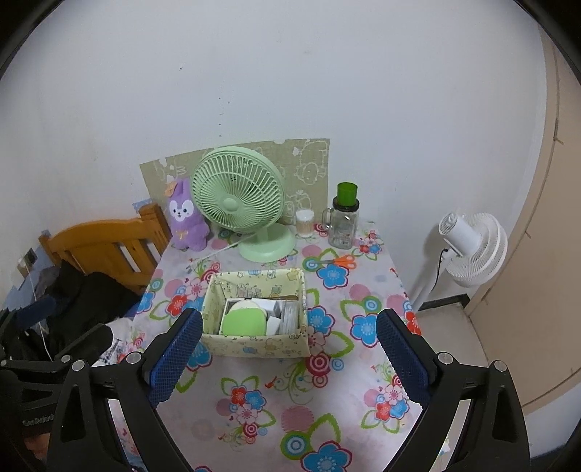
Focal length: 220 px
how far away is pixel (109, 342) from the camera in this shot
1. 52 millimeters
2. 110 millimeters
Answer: 2
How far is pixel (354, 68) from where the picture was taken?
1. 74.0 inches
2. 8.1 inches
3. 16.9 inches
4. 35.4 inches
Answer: 3
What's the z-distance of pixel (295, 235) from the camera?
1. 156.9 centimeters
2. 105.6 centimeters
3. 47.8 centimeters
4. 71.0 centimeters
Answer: 4
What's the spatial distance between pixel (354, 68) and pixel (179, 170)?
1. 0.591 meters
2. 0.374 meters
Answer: 1
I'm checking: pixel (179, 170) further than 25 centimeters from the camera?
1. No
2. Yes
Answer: 2
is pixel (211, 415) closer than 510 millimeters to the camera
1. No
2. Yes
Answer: 2
